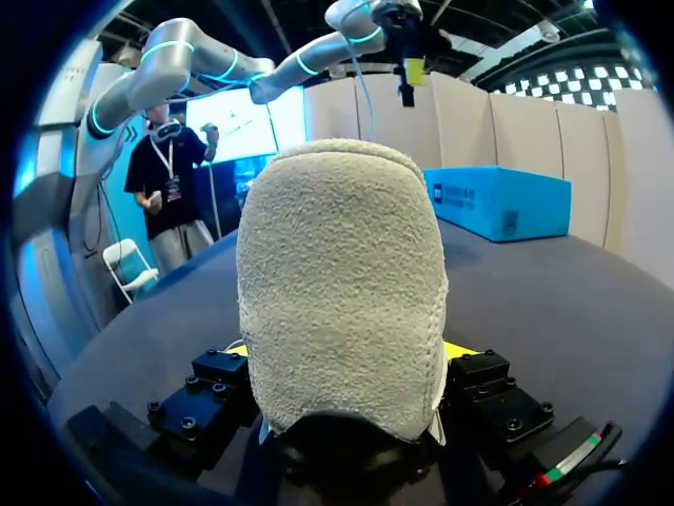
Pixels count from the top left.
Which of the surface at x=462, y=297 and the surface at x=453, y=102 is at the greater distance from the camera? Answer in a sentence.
Of the surface at x=462, y=297 and the surface at x=453, y=102, the one sitting further away is the surface at x=453, y=102.
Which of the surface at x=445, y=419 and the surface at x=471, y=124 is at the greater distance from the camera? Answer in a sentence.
Of the surface at x=445, y=419 and the surface at x=471, y=124, the one sitting further away is the surface at x=471, y=124.
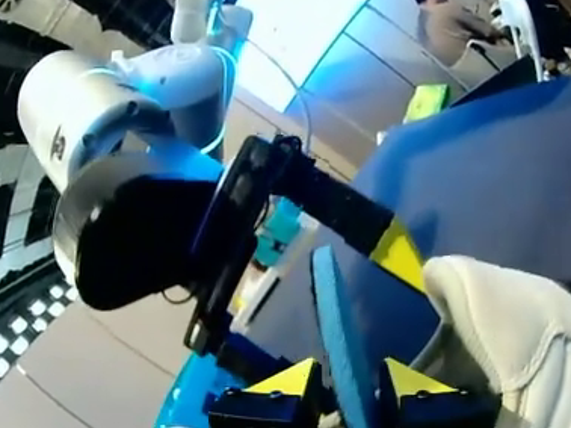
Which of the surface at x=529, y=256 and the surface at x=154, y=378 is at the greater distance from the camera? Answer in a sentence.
Of the surface at x=529, y=256 and the surface at x=154, y=378, the one sitting further away is the surface at x=154, y=378.
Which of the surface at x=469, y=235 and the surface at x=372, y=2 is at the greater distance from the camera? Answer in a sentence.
Of the surface at x=469, y=235 and the surface at x=372, y=2, the one sitting further away is the surface at x=372, y=2.
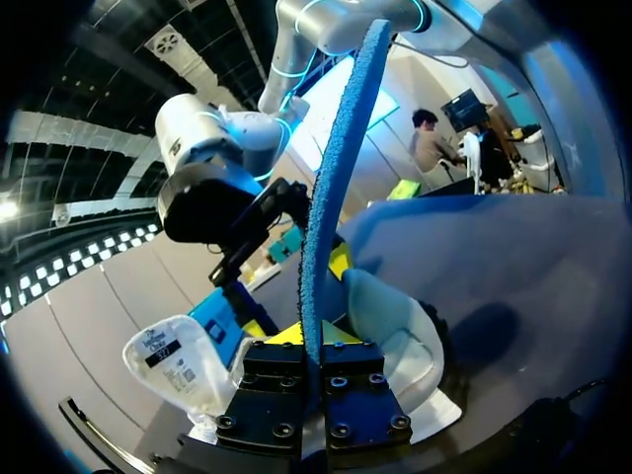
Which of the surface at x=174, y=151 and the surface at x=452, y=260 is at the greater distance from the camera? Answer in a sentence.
Of the surface at x=174, y=151 and the surface at x=452, y=260, the one sitting further away is the surface at x=452, y=260.
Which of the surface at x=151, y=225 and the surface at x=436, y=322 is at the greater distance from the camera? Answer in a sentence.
Of the surface at x=151, y=225 and the surface at x=436, y=322, the one sitting further away is the surface at x=151, y=225.
